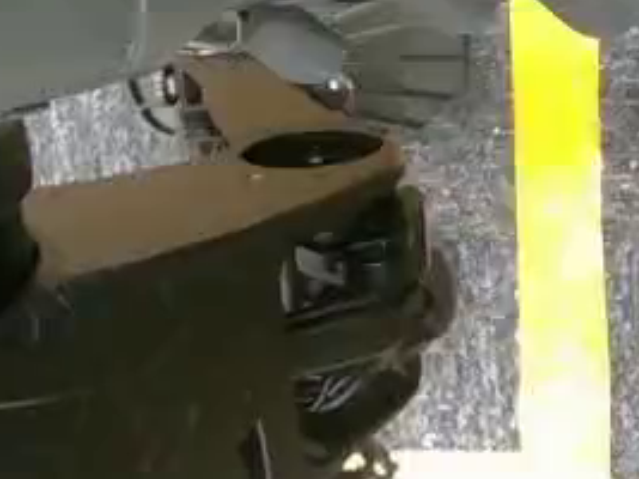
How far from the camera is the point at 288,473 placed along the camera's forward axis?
0.246 metres

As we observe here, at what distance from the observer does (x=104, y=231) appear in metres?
0.226

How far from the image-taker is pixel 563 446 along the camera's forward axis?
1.777 ft

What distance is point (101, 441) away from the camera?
205mm

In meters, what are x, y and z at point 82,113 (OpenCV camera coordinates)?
(-0.121, -0.066, 0.568)

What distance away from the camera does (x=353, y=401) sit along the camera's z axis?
271 millimetres

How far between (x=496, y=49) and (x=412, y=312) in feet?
0.889

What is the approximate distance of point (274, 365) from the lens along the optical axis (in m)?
0.238

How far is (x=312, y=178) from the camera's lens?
0.263 m

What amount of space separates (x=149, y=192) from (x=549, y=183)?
0.303 m

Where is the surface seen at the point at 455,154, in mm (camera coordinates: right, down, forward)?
(70, -43, 522)

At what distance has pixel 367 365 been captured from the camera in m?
0.265

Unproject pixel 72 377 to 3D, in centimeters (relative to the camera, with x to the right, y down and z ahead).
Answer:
(-4.4, 2.5, 19.9)

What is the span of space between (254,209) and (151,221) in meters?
0.023

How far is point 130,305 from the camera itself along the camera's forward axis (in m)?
0.208

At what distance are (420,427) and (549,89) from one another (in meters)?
0.195

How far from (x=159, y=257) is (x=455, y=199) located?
0.333 metres

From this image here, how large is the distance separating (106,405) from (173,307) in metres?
0.024
